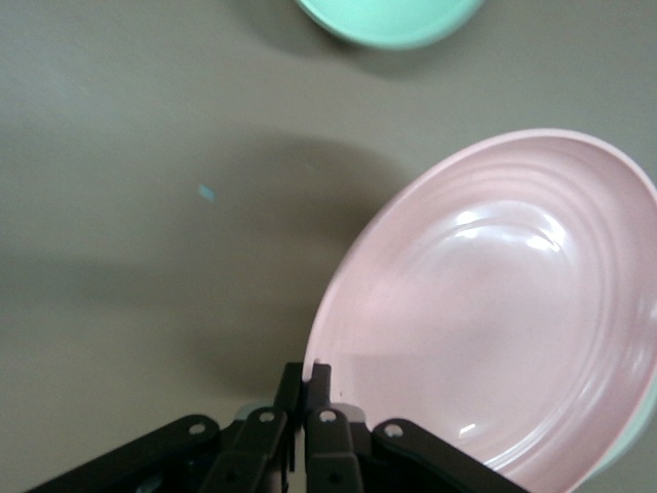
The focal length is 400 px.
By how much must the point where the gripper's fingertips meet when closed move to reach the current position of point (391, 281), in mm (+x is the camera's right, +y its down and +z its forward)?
(36, -49, 4)

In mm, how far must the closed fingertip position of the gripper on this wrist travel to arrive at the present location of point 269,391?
164

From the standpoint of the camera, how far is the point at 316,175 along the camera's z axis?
28.4 cm

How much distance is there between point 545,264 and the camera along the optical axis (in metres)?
0.182

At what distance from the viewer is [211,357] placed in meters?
0.301

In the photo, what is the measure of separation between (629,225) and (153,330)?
0.961 ft

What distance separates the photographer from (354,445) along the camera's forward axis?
4.39 inches

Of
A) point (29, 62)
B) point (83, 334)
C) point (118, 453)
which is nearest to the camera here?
point (118, 453)

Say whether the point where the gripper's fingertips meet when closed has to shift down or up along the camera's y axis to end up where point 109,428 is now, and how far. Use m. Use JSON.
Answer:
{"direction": "down", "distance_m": 0.072}

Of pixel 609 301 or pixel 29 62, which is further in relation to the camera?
pixel 29 62

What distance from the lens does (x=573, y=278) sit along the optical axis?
0.614ft

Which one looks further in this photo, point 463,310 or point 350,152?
point 350,152

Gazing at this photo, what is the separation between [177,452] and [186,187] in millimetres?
202

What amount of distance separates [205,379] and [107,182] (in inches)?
6.24

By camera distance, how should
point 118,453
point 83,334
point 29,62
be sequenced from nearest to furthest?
point 118,453, point 29,62, point 83,334

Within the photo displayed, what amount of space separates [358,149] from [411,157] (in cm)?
4.0

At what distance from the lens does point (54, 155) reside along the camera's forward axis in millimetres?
250

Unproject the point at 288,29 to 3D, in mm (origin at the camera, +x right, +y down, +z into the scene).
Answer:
(-28, -145, 258)

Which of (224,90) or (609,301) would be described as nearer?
(609,301)

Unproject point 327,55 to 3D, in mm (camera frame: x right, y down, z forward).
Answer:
(-2, -131, 266)

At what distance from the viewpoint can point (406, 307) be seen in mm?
173

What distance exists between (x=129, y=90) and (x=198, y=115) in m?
0.043

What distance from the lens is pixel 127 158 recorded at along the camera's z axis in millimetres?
258

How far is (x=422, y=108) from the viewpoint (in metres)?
0.286

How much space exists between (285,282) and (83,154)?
0.158 metres

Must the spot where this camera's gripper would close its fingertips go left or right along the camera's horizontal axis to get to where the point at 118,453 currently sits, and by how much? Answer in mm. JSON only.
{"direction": "left", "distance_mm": 43}

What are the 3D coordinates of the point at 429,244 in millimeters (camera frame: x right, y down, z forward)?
(41, -3, 167)
